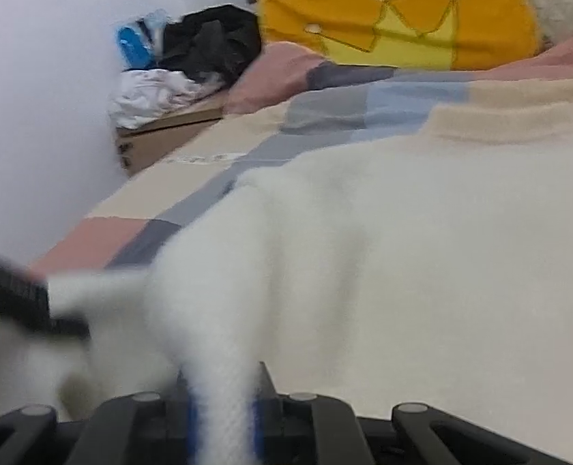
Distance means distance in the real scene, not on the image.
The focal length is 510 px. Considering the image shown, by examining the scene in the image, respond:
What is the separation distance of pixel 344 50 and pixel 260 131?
292 millimetres

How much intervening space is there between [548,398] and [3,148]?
1264 mm

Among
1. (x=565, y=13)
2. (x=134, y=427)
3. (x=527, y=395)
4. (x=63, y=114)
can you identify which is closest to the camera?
(x=134, y=427)

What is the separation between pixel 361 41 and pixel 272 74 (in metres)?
0.203

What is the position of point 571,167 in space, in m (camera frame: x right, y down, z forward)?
(0.281, -0.065, 0.440)

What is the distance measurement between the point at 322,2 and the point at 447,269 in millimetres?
890

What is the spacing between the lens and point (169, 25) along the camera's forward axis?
1.388 meters

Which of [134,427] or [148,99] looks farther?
[148,99]

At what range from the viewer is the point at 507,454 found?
0.244 feet

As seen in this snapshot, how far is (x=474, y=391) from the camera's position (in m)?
0.261

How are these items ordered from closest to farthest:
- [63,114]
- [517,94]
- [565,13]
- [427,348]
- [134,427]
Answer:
[134,427], [427,348], [517,94], [565,13], [63,114]

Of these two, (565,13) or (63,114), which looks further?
(63,114)

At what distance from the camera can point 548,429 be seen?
0.227 metres

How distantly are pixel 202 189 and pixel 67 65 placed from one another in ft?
2.731

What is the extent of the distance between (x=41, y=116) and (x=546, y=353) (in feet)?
4.224

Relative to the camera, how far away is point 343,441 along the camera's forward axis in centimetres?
7.7

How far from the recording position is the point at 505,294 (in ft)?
1.045

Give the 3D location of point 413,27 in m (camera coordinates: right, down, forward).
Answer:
(0.261, -0.407, 0.941)

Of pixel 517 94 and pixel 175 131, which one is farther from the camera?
pixel 175 131

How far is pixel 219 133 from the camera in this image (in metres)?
0.963

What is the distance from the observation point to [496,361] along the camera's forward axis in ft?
0.902

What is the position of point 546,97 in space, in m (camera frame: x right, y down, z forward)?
(0.377, -0.194, 0.647)

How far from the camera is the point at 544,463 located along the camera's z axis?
0.067 m
